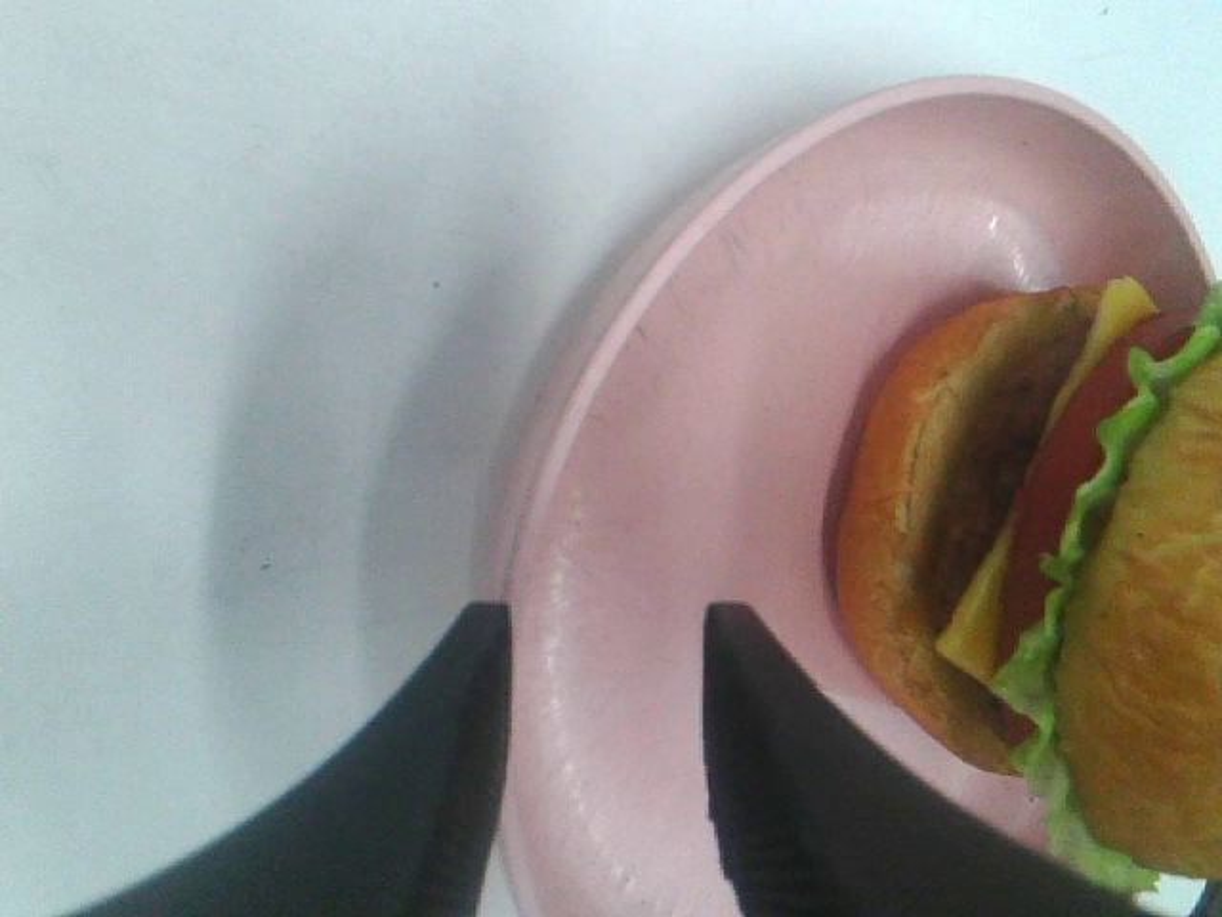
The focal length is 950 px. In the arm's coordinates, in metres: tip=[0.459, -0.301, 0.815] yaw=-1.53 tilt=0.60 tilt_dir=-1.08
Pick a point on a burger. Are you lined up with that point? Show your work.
Burger: pixel (1058, 614)
Going straight down, the gripper lands at: (443, 570)
Error right in the image ≈ 0.076 m
Error up in the image ≈ -0.002 m
Image right, in the arm's axes = (cos(yaw), sin(yaw)) = (cos(-1.53), sin(-1.53)) = (0.041, -0.999)
Image up, in the arm's axes = (-sin(yaw), cos(yaw)) = (0.999, 0.041)
Move = error right · image right + error up · image up = 0.076 · (0.041, -0.999) + (-0.002) · (0.999, 0.041) = (0.001, -0.076) m
New position = tip + move = (0.459, -0.301) + (0.001, -0.076) = (0.460, -0.377) m
Length of the move = √(0.001² + (-0.076)²) = 0.076 m
Lined up (within 0.02 m)? 0.076 ≥ 0.02, so no
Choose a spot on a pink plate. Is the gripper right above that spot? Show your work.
Pink plate: pixel (726, 440)
Going straight down, the gripper lands at: (443, 570)
Error right in the image ≈ 0.055 m
Error up in the image ≈ 0.020 m
Image right, in the arm's axes = (cos(yaw), sin(yaw)) = (cos(-1.53), sin(-1.53)) = (0.041, -0.999)
Image up, in the arm's axes = (-sin(yaw), cos(yaw)) = (0.999, 0.041)
Move = error right · image right + error up · image up = 0.055 · (0.041, -0.999) + 0.020 · (0.999, 0.041) = (0.022, -0.054) m
New position = tip + move = (0.459, -0.301) + (0.022, -0.054) = (0.481, -0.355) m
Length of the move = √(0.022² + (-0.054)²) = 0.058 m
Lined up (within 0.02 m)? 0.058 ≥ 0.02, so no
